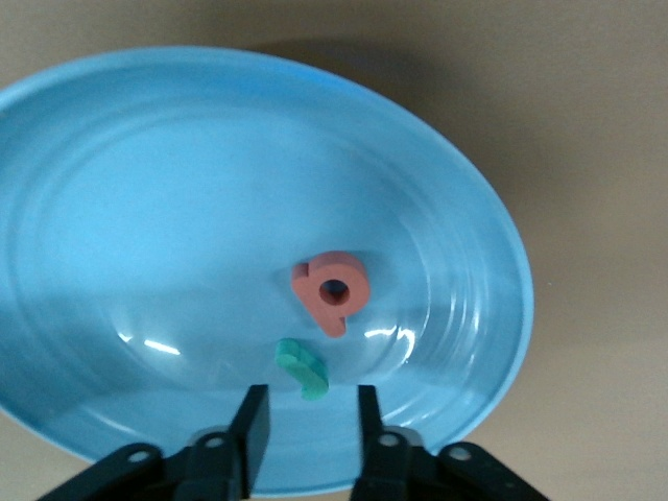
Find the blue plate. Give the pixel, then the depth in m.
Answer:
(126,188), 0.125 m

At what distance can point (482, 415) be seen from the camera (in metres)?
0.158

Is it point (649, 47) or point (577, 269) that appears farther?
point (577, 269)

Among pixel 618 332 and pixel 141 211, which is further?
pixel 618 332

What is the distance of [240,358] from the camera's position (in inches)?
6.62

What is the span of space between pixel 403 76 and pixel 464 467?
0.106m

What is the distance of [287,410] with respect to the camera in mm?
186

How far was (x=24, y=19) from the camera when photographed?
10.4cm

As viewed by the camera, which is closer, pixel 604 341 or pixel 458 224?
pixel 458 224

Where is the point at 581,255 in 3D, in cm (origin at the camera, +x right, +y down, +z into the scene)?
(9.1, 0.0, 14.9)

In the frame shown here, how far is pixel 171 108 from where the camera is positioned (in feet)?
0.353

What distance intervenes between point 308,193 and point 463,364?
0.090 m

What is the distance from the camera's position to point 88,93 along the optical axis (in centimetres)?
9.8

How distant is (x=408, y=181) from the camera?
0.396ft

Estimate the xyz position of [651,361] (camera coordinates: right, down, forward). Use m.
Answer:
(0.142, 0.048, 0.181)

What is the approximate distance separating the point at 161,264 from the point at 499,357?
12.6 cm

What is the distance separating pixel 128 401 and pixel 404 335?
0.121 m

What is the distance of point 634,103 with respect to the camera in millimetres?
119
